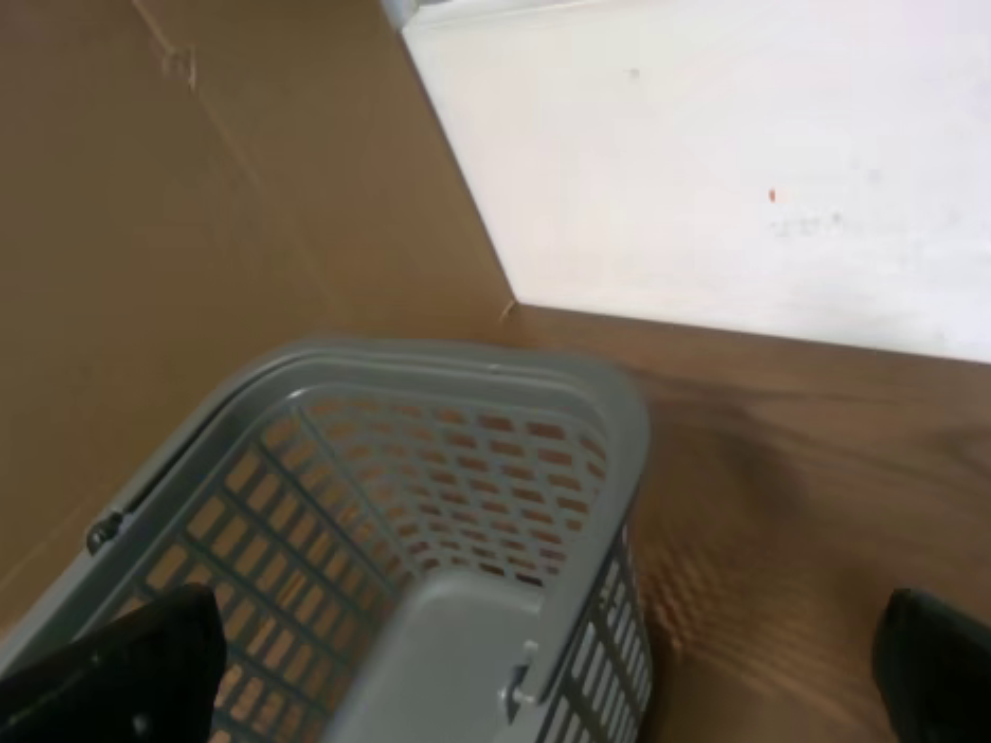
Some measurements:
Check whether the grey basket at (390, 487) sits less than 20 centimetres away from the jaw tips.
No
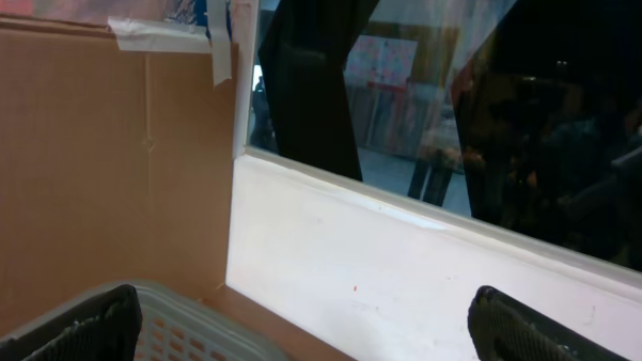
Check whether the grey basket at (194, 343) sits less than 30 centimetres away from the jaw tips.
No
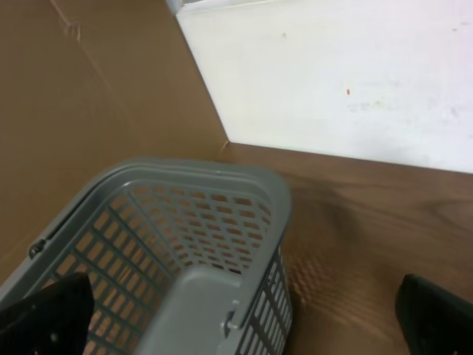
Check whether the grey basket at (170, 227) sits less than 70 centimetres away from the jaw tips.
Yes
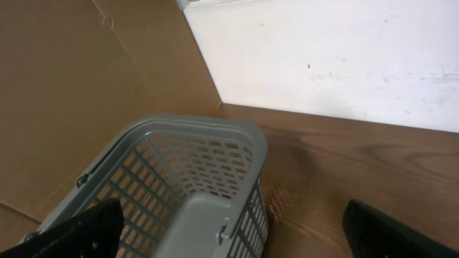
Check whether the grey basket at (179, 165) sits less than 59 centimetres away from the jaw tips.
Yes
